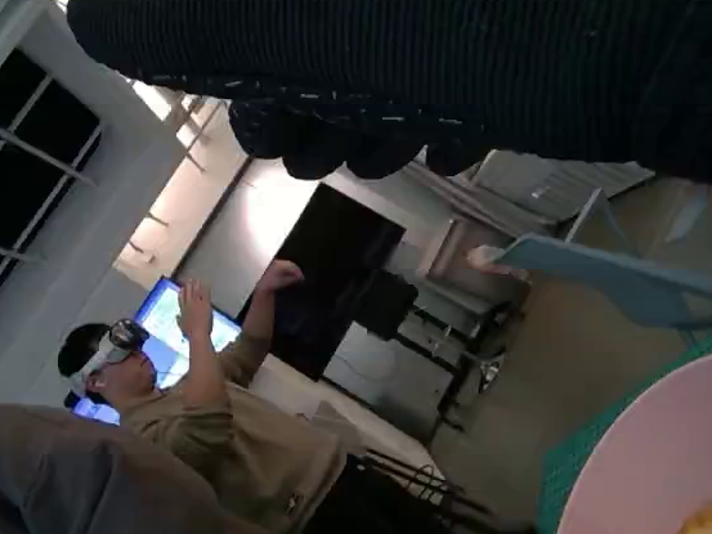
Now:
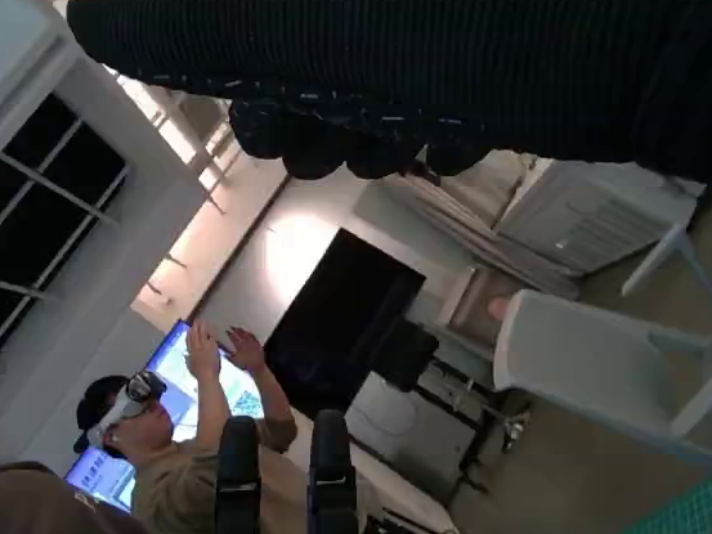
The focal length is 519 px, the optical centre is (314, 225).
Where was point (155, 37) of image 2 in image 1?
on the gripper
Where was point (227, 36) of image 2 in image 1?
on the gripper
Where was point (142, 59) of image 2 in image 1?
on the gripper
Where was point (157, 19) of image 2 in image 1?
on the gripper
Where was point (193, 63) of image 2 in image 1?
on the gripper
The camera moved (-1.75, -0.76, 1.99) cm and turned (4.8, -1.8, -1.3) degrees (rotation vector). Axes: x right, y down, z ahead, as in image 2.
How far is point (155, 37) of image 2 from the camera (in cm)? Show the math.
Match in image 1: it moves with the camera, so can't triangulate
Depth ~ 7.8 cm
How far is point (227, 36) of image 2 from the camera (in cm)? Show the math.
Match in image 1: it moves with the camera, so can't triangulate
Depth ~ 7.2 cm
